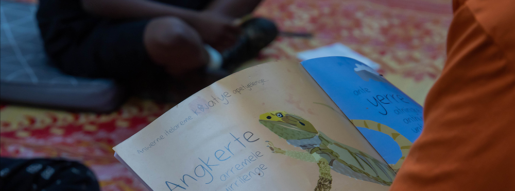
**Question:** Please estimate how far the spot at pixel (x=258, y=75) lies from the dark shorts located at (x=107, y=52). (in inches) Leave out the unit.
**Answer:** 27.3

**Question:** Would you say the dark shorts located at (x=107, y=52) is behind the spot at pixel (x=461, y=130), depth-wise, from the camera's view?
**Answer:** yes

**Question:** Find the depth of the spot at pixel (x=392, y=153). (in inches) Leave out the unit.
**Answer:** 16.9

